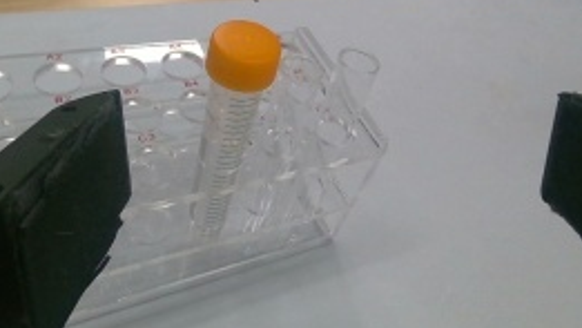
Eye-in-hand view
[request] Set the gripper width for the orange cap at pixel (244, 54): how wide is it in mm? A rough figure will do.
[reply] About 19 mm across.
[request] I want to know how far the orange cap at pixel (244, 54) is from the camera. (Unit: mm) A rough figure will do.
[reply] That's 135 mm.
